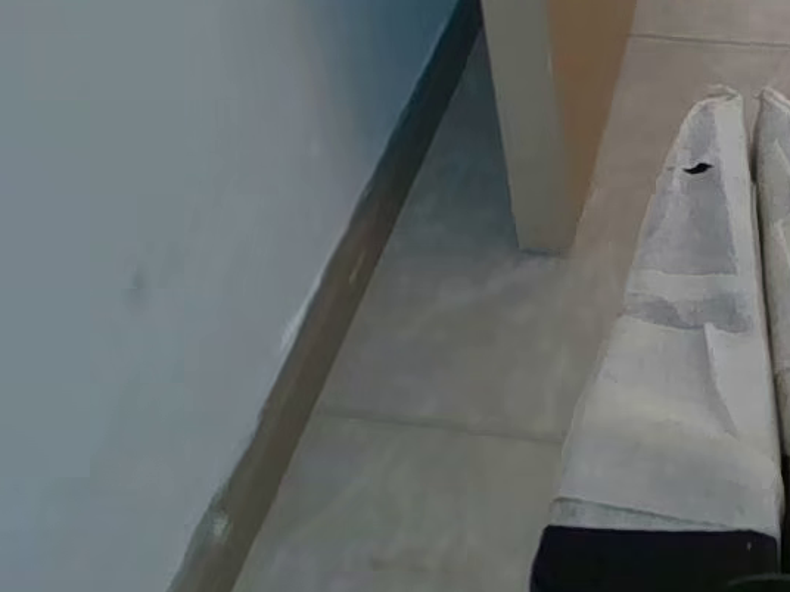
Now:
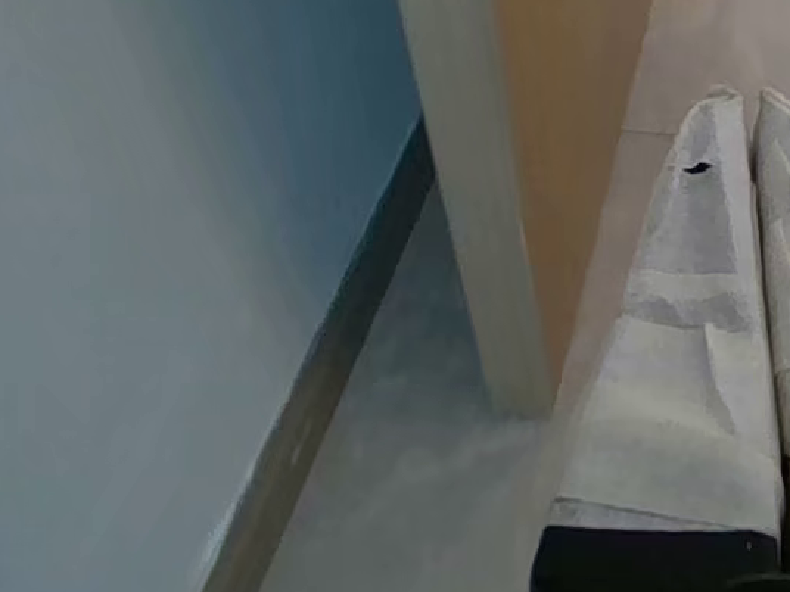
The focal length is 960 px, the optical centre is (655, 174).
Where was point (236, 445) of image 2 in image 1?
[309, 251]
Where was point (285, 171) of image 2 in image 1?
[347, 28]
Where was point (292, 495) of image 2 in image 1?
[350, 309]
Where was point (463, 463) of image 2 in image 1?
[495, 288]
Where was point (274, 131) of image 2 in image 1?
out of view
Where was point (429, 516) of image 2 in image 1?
[467, 327]
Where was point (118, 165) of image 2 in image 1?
out of view
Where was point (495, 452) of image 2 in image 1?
[523, 280]
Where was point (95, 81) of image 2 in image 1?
out of view
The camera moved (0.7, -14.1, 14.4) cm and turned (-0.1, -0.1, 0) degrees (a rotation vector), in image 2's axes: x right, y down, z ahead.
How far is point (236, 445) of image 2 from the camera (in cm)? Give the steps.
In image 1: (309, 251)
Lens distortion: small
Corrected for the turn = (309, 251) rotated by (0.1, 0.1, 0) degrees = (311, 249)
Parallax in y = 249 - 445 = -196 px
Pixels from centre = 249 - 174 = 75 px
Depth = (focal length × move down - pixels from centre × move ahead) / parallax = (960 × (-14.1) - 75 × 14.4) / (-196) = (-13536 - 1080) / (-196) = -14616 / (-196) = 74.6 cm
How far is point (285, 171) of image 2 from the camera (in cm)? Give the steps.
In image 1: (347, 28)
Lens distortion: small
Corrected for the turn = (347, 28) rotated by (0.1, 0.1, 0) degrees = (349, 26)
Parallax in y = 26 - 171 = -145 px
Pixels from centre = 26 - 174 = -148 px
Depth = (focal length × move down - pixels from centre × move ahead) / parallax = (960 × (-14.1) - (-148) × 14.4) / (-145) = (-13536 - (-2131.2)) / (-145) = -11404.8 / (-145) = 78.7 cm
